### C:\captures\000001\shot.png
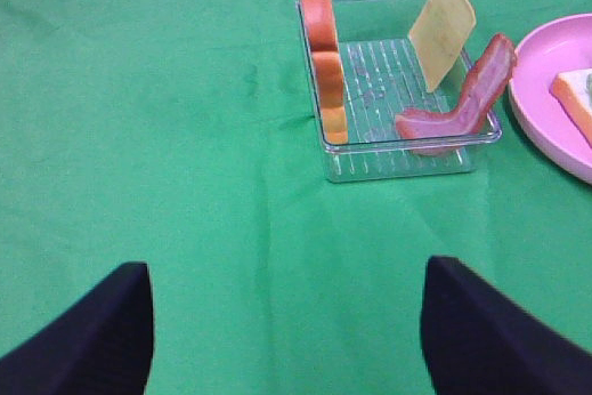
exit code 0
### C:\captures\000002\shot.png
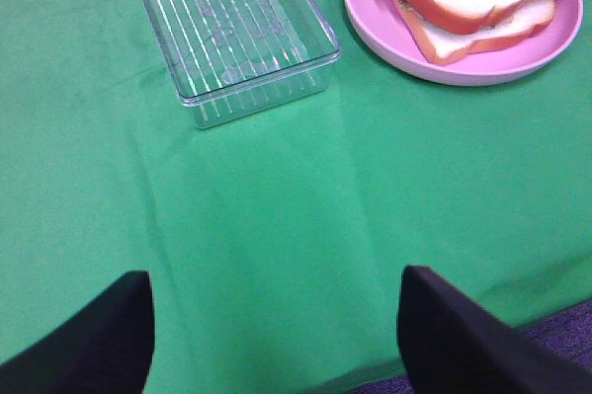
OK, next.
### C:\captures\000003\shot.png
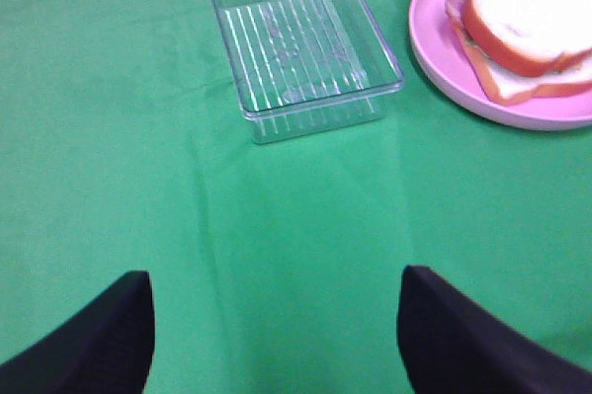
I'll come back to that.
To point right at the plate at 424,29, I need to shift 15 cm to the right and 4 cm up.
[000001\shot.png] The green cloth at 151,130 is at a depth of 48 cm.
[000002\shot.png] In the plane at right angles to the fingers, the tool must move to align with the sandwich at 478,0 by 17 cm to the right and 6 cm up.
